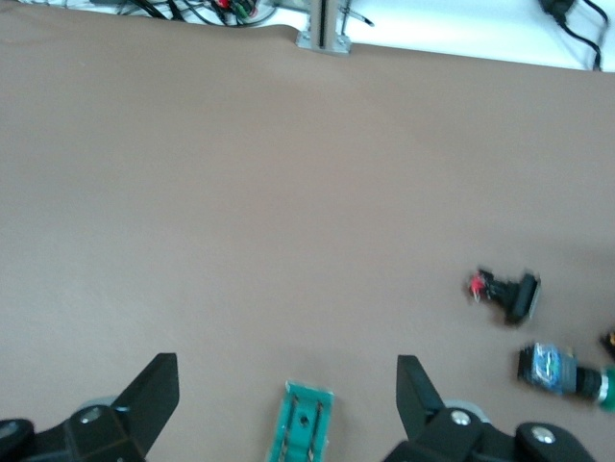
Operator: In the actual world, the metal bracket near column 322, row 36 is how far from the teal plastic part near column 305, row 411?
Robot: 20.6 inches
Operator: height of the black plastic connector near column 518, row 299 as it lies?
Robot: 1.4 inches
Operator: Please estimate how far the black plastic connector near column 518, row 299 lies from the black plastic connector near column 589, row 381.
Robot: 3.6 inches
